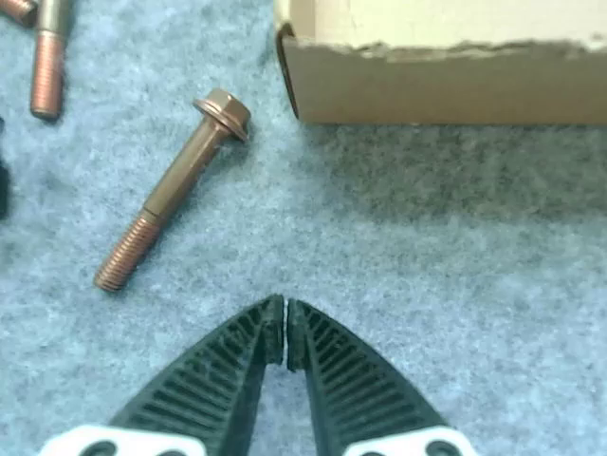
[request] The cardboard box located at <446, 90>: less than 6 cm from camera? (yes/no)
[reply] No.
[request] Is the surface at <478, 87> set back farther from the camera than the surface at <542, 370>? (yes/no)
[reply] No.
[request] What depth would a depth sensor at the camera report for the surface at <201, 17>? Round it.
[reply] 16 cm.
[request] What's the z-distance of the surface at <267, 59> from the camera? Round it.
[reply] 15 cm.
